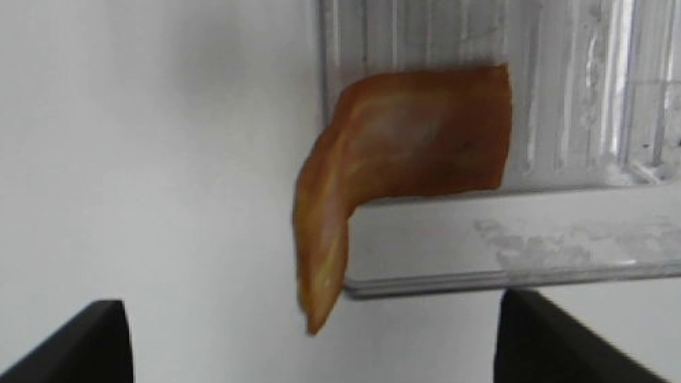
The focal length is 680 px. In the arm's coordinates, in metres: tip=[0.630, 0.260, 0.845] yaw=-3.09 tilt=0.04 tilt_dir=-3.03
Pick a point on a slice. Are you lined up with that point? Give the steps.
Slice: at (413, 133)
Going straight down, the gripper lands at: (300, 248)
Offset right in the picture ≈ 0.042 m
Offset up in the picture ≈ 0.003 m
Picture right, in the arm's axes = (cos(yaw), sin(yaw)) = (cos(-3.09), sin(-3.09)) = (-0.999, -0.052)
Picture up, in the arm's axes = (-sin(yaw), cos(yaw)) = (0.052, -0.999)
Move = offset right * picture right + offset up * picture up = 0.042 * (-0.999, -0.052) + 0.003 * (0.052, -0.999) = (-0.042, -0.005) m
Goal = tip + move = (0.630, 0.260) + (-0.042, -0.005) = (0.588, 0.255) m
Length of the move = sqrt((-0.042)^2 + (-0.005)^2) = 0.042 m
Lined up (within 0.02 m)? 0.042 >= 0.02, so no
